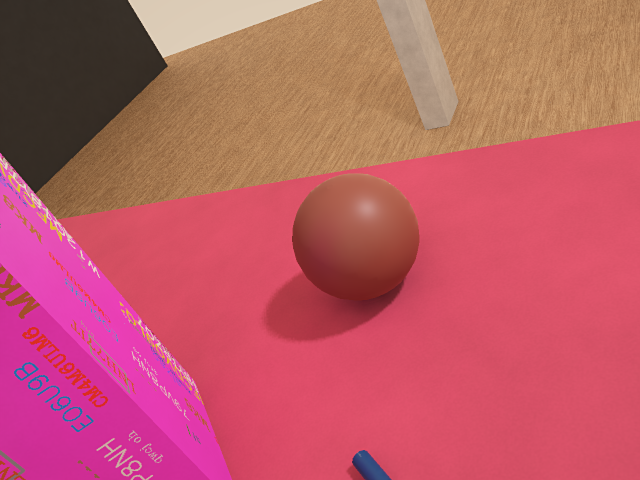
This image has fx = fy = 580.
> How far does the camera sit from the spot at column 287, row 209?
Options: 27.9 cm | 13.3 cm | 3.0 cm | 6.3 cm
27.9 cm
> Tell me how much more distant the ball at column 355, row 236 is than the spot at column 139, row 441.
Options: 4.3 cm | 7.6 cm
4.3 cm
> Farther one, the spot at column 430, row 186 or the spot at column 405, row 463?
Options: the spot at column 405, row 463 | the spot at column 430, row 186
the spot at column 430, row 186
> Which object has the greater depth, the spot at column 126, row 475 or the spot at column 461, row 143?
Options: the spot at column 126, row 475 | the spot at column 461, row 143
the spot at column 461, row 143
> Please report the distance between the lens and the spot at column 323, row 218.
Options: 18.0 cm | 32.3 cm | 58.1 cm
18.0 cm
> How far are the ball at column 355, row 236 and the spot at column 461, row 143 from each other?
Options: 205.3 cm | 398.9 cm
205.3 cm
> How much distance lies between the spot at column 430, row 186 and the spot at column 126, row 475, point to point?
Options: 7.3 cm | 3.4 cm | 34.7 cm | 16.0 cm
16.0 cm
